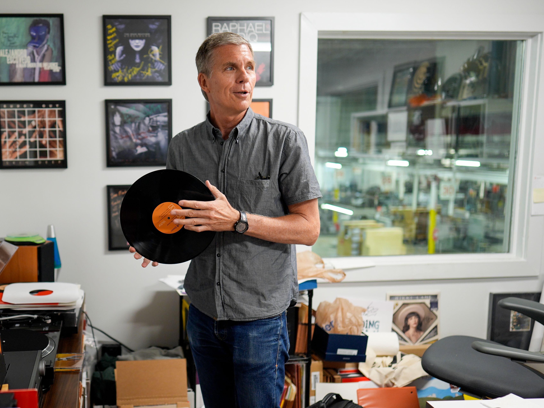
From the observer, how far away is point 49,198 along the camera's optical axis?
90.8 inches

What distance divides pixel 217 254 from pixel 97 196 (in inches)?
52.0

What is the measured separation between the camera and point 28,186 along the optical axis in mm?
2285

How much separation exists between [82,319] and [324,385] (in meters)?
1.19

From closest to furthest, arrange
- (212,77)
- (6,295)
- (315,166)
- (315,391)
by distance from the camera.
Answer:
(212,77) → (6,295) → (315,391) → (315,166)

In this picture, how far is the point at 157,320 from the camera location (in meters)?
2.47

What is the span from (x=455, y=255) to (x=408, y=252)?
0.30 m

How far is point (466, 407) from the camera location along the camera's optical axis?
114 cm

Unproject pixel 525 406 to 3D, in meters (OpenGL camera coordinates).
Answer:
(0.64, -0.52, -1.15)

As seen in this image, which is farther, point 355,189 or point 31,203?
point 355,189

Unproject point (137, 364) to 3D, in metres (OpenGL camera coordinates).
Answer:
(-0.61, -0.73, -2.03)

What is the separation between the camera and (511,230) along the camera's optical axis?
284cm

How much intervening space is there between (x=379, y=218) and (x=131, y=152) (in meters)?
1.55

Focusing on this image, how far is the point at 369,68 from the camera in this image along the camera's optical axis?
271 cm

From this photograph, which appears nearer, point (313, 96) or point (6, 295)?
point (6, 295)

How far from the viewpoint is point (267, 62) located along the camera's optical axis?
2402 mm

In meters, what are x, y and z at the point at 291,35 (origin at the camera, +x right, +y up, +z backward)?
(0.10, 0.91, -2.42)

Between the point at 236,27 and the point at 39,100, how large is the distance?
1.08 metres

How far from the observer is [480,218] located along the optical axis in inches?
115

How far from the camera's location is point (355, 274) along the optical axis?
2609 millimetres

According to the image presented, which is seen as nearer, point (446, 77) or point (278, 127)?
point (278, 127)

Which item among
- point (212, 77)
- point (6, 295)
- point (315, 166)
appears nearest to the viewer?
point (212, 77)

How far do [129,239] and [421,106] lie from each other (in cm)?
217
